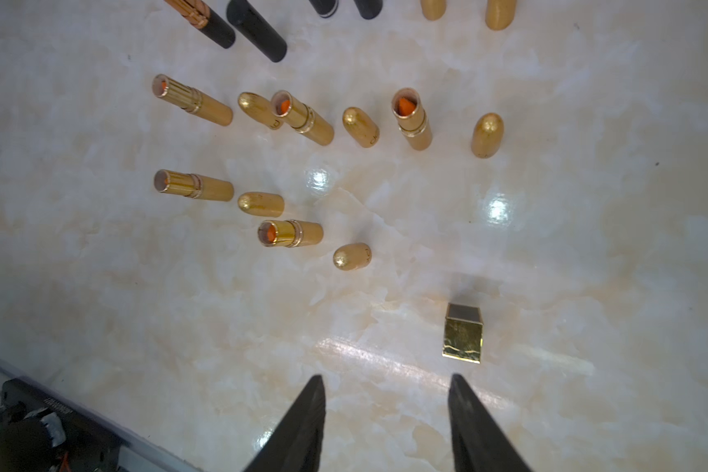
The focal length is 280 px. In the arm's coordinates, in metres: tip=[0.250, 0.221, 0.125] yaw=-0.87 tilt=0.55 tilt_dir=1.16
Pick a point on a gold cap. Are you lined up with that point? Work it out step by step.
Gold cap: at (360, 126)
Spot straight below the gripper: (428, 313)
Offset right in the picture ≈ -0.044 m
Offset up in the picture ≈ 0.125 m
Picture right, in the arm's axes = (cos(yaw), sin(yaw)) = (cos(-0.87), sin(-0.87)) = (0.645, -0.764)
Picture up, in the arm's axes = (-sin(yaw), cos(yaw)) = (0.764, 0.645)
Move = offset right * picture right + offset up * picture up = -0.044 * (0.645, -0.764) + 0.125 * (0.764, 0.645) = (0.067, 0.114) m
Target = tip + move = (0.250, 0.221) + (0.067, 0.114) = (0.317, 0.335) m
Length of the move = sqrt(0.067^2 + 0.114^2) = 0.132 m
Lined up (within 0.02 m)? 0.132 >= 0.02, so no
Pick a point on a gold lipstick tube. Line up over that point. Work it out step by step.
Gold lipstick tube: at (176, 93)
Spot straight below the gripper: (428, 313)
Offset right in the picture ≈ -0.186 m
Offset up in the picture ≈ 0.155 m
Picture right, in the arm's axes = (cos(yaw), sin(yaw)) = (cos(-0.87), sin(-0.87)) = (0.645, -0.764)
Picture up, in the arm's axes = (-sin(yaw), cos(yaw)) = (0.764, 0.645)
Move = offset right * picture right + offset up * picture up = -0.186 * (0.645, -0.764) + 0.155 * (0.764, 0.645) = (-0.002, 0.242) m
Target = tip + move = (0.250, 0.221) + (-0.002, 0.242) = (0.248, 0.463) m
Length of the move = sqrt((-0.002)^2 + 0.242^2) = 0.242 m
Lined up to begin with (within 0.02 m)? 0.242 >= 0.02, so no
